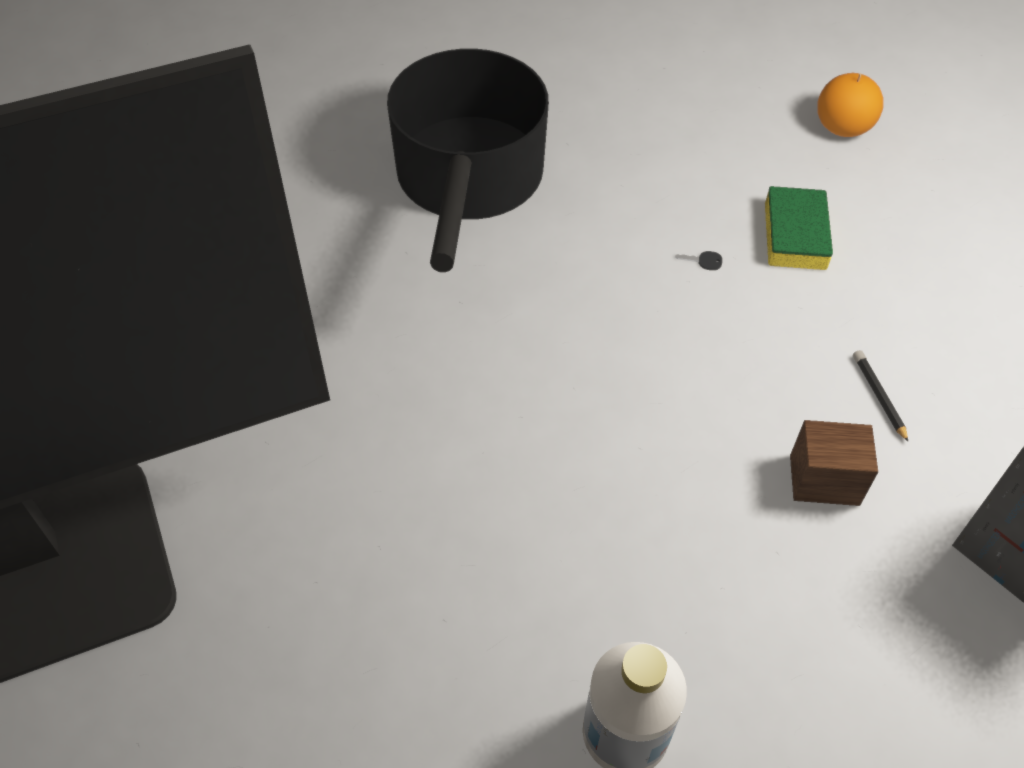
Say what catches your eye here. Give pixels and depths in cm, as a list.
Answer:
- sponge [798, 228]: 113.0 cm
- pencil [880, 393]: 102.8 cm

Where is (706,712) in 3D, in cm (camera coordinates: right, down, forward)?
(15.3, 25.9, 85.7)

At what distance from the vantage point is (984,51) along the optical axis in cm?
134.8

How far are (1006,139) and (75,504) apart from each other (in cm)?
107.2

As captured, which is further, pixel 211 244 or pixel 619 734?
pixel 619 734

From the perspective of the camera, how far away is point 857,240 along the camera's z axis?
1.157m

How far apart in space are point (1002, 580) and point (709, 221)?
0.471 metres

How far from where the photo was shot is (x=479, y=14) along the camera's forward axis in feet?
4.536

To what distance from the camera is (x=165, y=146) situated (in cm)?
63.7

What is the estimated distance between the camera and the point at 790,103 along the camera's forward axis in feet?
4.222

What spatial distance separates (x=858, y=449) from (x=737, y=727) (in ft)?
0.846

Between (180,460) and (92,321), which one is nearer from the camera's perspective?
(92,321)

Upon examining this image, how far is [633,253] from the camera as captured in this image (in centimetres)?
114.3

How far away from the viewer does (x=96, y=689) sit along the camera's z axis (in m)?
0.863

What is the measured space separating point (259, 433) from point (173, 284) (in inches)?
12.03

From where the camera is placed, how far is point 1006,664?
34.73 inches

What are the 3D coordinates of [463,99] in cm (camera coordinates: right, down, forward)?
(-5.5, -32.5, 124.1)
